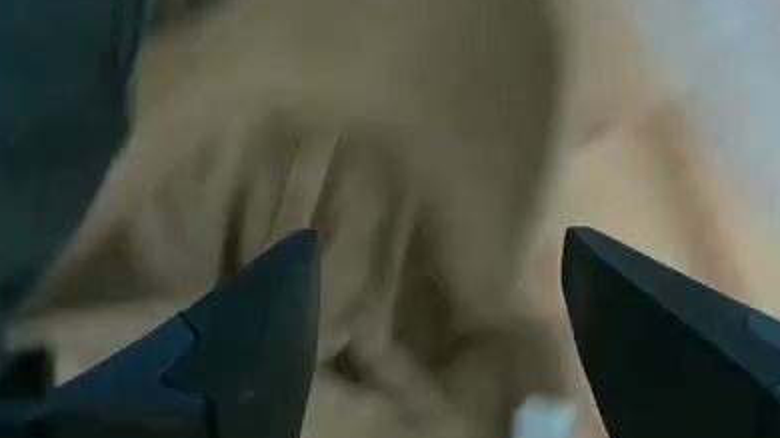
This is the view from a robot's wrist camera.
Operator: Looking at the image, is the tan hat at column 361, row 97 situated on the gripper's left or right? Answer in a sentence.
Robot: Pretty sure it's left.
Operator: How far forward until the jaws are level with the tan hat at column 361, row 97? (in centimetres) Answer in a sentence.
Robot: I'd say 15.7 cm.
